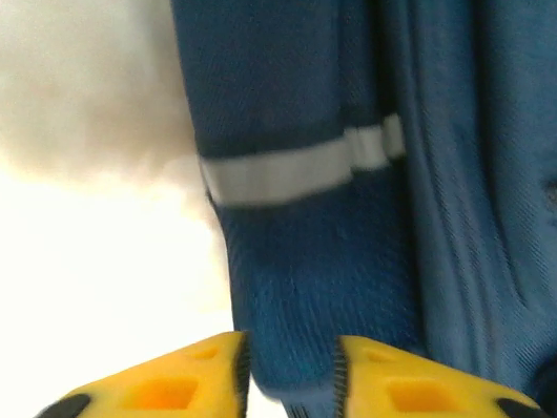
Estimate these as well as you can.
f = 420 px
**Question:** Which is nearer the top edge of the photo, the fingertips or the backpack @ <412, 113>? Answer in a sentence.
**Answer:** The backpack @ <412, 113> is nearer the top of the photo than the fingertips.

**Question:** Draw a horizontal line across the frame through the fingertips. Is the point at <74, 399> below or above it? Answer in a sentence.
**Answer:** The point at <74, 399> appears below the fingertips in the frame.

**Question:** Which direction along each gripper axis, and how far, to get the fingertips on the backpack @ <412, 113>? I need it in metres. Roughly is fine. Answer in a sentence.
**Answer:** My fingers reach the backpack @ <412, 113> once I move 0.03 m right, 0.05 m up and 0.04 m forward.

